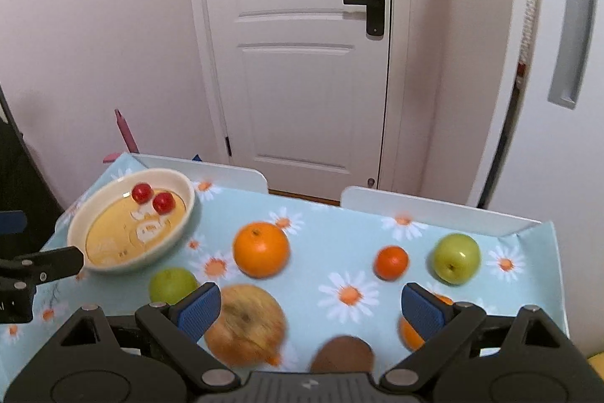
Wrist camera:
Question: To make the red fruit at <142, 192> bump the green apple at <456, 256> by a sideways shove, should the shove go rightward or leftward, as the camera sees it?
Answer: rightward

Question: If the robot collected items in top-down order as shown in the photo, which of the red fruit at <142, 192> or the green apple would be collected earlier?
Answer: the red fruit

Question: In a left-to-right scan of the image, is the green apple met before or after the midpoint?
Answer: after

Question: Working up from the photo's lower edge, would the green apple be met sooner than the red fruit at <142, 192>?
Answer: yes

Question: Hit the red fruit at <142, 192> from its left side, as seen in the image: would it move toward the picture's middle?
Answer: yes

